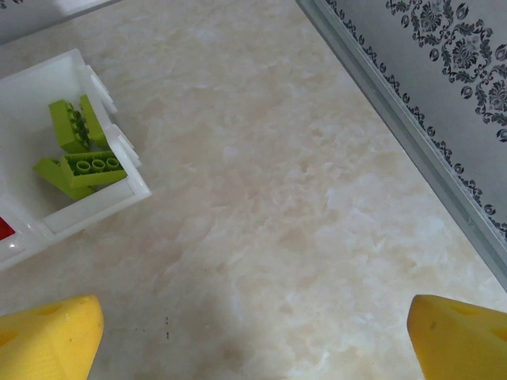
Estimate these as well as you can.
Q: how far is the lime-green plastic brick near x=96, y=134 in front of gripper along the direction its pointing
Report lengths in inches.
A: 11.3
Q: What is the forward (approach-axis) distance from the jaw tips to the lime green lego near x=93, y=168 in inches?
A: 9.7
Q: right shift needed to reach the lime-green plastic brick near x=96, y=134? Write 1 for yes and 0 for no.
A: 0
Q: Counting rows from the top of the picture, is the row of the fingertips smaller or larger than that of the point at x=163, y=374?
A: smaller
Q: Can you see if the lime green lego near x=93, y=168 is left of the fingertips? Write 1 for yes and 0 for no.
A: 1
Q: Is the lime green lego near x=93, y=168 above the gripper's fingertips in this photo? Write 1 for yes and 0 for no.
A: 1
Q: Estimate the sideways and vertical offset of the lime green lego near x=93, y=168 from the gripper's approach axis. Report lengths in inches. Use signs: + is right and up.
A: -6.8, -1.9
